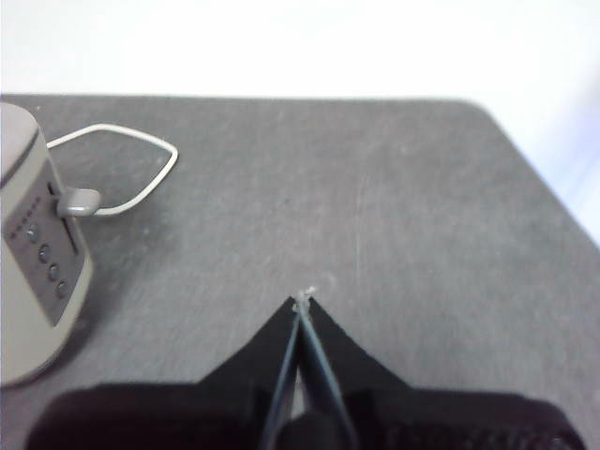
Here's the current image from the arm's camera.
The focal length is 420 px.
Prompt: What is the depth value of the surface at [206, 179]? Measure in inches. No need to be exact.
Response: That's 22 inches.

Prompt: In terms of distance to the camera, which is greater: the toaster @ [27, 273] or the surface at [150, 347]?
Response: The farther one is the surface at [150, 347].

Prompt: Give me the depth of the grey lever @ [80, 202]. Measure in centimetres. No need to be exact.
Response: 32 centimetres or so.

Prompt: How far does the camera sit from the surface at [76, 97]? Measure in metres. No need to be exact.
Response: It's 0.69 metres away.

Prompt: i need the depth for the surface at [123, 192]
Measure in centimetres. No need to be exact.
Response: 53 centimetres.

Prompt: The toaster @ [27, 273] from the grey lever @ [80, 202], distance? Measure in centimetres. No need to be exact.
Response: roughly 6 centimetres

